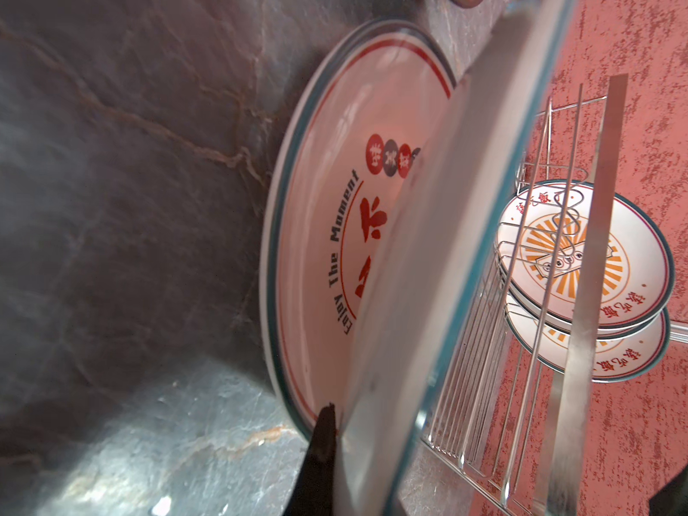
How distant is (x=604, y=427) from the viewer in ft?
2.212

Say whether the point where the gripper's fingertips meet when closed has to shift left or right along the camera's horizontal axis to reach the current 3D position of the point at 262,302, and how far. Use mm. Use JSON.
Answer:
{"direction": "left", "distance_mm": 23}

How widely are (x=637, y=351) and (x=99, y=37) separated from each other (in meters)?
0.581

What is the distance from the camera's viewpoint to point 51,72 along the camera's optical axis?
2.39 inches

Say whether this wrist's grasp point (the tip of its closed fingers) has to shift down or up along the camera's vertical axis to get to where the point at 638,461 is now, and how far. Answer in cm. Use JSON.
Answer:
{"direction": "down", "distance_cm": 35.8}

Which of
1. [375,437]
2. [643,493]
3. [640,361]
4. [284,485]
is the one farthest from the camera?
[643,493]

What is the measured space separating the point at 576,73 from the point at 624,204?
21.2cm

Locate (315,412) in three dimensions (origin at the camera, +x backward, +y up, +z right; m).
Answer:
(-0.111, -0.055, -0.011)

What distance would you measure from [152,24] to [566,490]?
264 millimetres

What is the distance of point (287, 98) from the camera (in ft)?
0.358

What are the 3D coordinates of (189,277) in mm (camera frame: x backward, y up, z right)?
(-90, -6, -48)

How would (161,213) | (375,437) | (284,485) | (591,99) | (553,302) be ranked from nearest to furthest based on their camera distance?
1. (375,437)
2. (161,213)
3. (284,485)
4. (553,302)
5. (591,99)

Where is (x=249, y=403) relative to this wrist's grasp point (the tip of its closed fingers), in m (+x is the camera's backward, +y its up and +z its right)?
(-0.021, -0.004, -0.036)

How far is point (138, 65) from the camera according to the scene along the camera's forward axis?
7.2cm

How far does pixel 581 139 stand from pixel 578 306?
17.15 inches

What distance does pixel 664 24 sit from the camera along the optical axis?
1.158 feet

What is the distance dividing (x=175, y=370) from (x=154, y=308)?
0.021 metres

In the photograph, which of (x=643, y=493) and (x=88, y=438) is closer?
(x=88, y=438)

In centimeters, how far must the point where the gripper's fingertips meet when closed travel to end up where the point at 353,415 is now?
2.9

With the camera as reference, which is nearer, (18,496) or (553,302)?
(18,496)

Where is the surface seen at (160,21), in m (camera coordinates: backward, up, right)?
(-0.074, 0.057, -0.047)

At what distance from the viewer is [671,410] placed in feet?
2.122

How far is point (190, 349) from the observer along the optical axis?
9.3 centimetres

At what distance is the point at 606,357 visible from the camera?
0.403m

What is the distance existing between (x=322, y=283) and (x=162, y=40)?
0.303ft

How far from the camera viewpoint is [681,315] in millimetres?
683

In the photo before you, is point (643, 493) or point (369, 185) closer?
point (369, 185)
